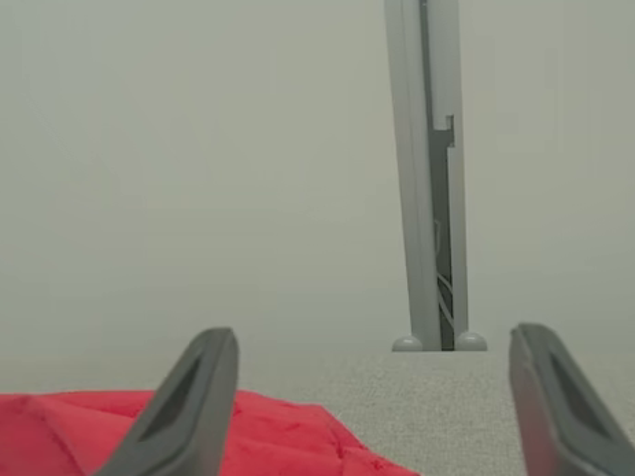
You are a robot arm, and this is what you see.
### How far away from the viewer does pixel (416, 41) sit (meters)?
0.72m.

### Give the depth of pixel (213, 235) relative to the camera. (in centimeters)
84cm.

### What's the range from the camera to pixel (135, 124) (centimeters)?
83cm.

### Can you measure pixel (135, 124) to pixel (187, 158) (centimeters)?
7cm.

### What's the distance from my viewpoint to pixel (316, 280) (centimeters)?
83cm.

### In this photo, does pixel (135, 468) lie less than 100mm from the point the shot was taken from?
Yes.

